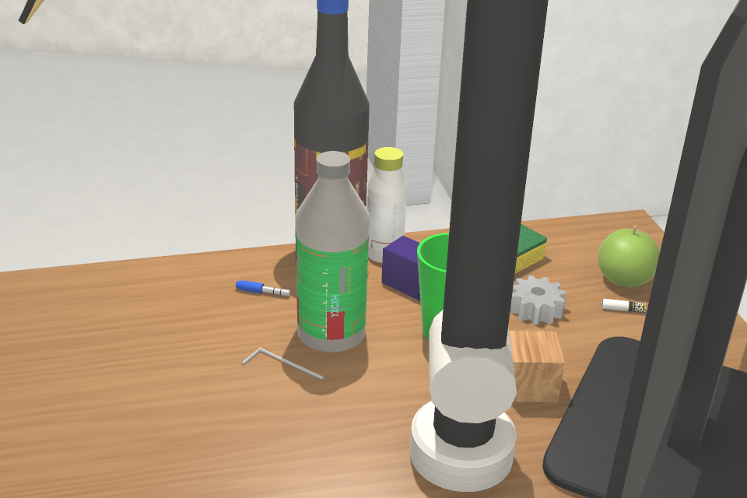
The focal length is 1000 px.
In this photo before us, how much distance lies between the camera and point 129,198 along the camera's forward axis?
8.834 feet

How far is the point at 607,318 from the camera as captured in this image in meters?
1.025

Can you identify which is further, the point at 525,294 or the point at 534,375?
the point at 525,294

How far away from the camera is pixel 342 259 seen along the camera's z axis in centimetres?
90.9

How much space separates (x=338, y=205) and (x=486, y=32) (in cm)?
30.1

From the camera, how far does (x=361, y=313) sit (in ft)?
3.148

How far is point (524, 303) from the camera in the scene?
1.007 metres

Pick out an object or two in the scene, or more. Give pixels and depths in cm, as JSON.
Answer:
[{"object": "battery", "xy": [623, 306], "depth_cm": 103.1}, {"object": "plug", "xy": [260, 288], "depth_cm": 103.6}]

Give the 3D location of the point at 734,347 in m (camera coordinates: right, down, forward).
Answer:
(0.359, 0.098, 0.991)

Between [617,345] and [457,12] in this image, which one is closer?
[617,345]

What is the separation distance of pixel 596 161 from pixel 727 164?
6.521 feet

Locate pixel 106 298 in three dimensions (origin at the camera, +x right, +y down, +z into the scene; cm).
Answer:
(-27.4, 5.1, 102.7)

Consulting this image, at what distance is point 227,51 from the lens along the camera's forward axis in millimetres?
3481

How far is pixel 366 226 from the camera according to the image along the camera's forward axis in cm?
91.3

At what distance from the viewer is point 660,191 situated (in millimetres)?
2656

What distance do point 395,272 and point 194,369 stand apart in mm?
236

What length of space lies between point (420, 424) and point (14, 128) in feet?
8.282

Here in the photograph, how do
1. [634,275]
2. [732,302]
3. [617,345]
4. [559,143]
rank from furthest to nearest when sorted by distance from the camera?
[559,143], [634,275], [617,345], [732,302]
